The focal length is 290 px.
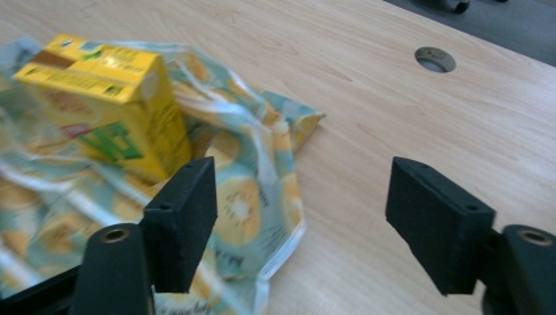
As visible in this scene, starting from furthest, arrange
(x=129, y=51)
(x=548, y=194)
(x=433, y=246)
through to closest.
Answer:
(x=548, y=194) > (x=129, y=51) > (x=433, y=246)

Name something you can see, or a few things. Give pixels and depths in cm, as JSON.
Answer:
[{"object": "carton", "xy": [104, 104], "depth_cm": 14.5}]

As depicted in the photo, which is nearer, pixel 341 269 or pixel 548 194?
pixel 341 269

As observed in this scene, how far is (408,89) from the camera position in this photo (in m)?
0.31

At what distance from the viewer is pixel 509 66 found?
0.34 meters

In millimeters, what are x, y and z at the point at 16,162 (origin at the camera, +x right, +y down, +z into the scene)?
(-191, 4, 207)

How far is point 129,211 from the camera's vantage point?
19.3 cm

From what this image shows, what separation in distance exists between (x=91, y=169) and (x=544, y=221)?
35.8 centimetres

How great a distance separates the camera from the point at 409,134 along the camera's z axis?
0.904 feet

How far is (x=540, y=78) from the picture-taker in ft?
1.09

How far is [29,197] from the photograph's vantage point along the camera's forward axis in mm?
209

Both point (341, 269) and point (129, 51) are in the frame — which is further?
point (341, 269)

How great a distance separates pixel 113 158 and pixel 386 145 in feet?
0.74

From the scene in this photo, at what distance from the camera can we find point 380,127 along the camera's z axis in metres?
0.28

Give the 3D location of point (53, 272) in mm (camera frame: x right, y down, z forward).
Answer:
(-151, 77, 190)

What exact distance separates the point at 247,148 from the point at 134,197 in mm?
86

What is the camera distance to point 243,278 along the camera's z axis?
18.7cm

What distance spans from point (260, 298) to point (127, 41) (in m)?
0.32
